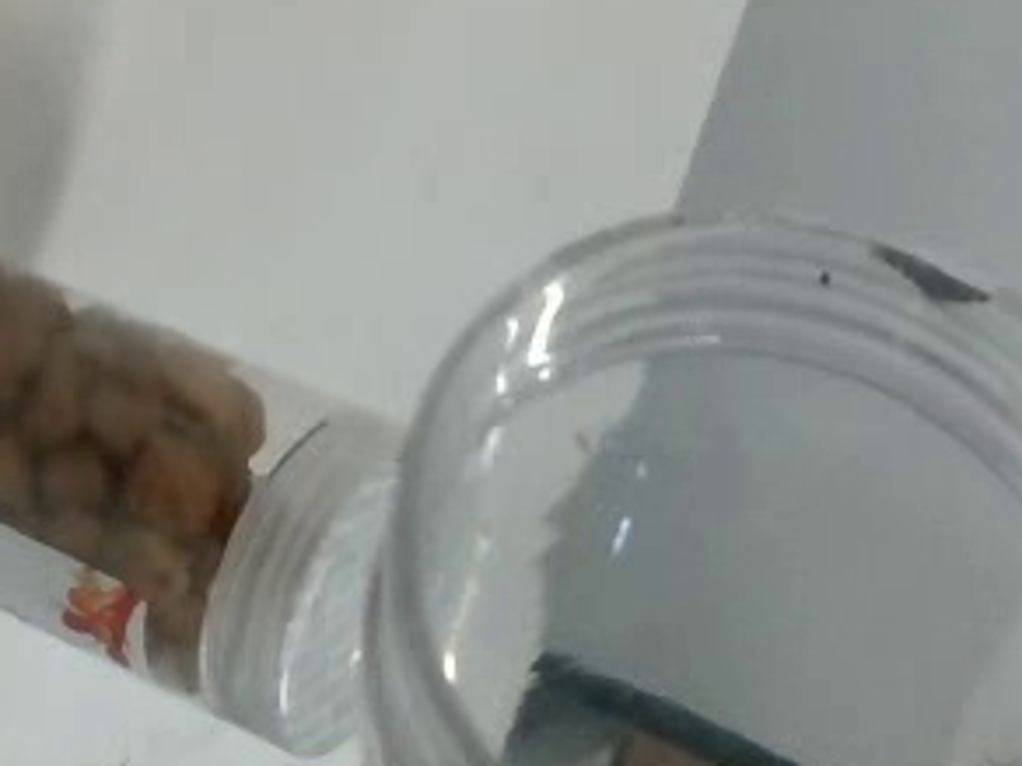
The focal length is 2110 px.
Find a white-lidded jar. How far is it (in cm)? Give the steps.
Pixel: (148, 498)
Edges: (32, 620), (173, 334)
Apparent span = sqrt((173 - 32)^2 + (620 - 334)^2) = 319 px
Actual span ≈ 6.0 cm
Depth = focal length * actual span / apparent span = 2110 * 6.0 / 319 = 39.7 cm
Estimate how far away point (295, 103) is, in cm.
53.1
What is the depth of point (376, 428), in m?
0.381
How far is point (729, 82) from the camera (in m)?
1.098
